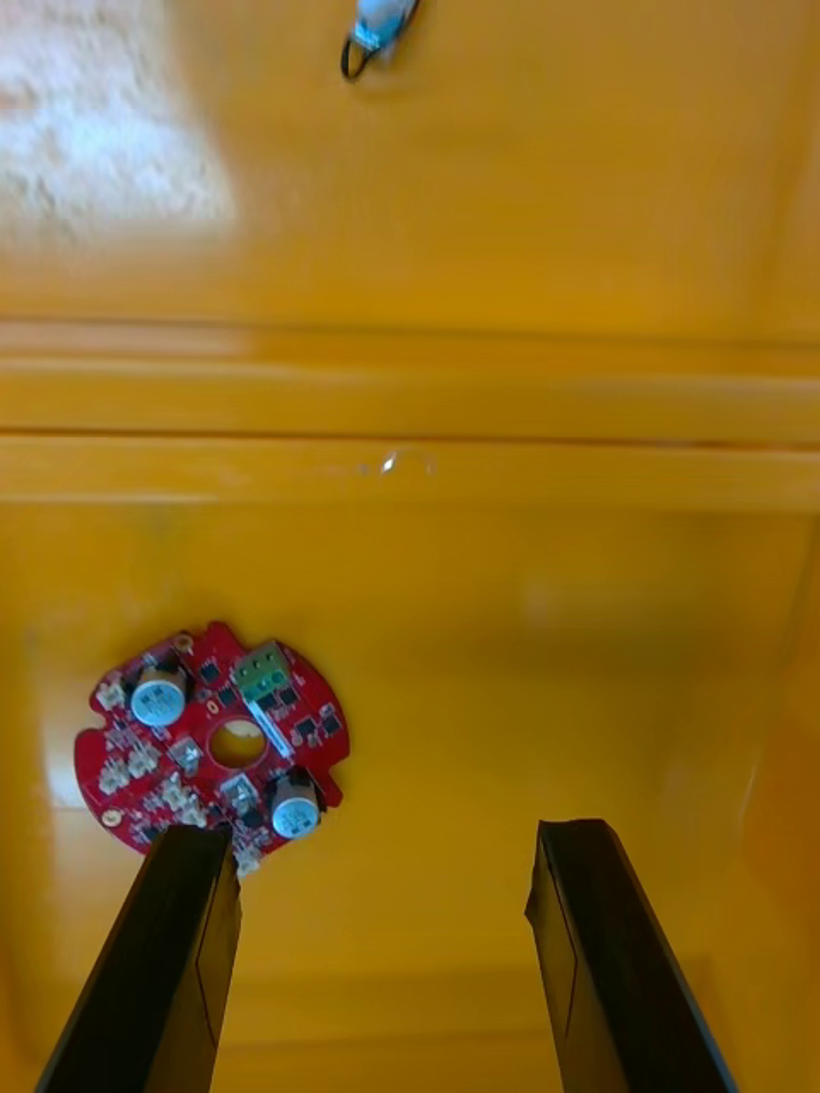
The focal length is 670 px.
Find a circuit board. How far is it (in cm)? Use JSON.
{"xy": [132, 779], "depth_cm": 22.6}
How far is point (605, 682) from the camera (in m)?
0.246
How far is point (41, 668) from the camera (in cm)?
22.8
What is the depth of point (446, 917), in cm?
27.9
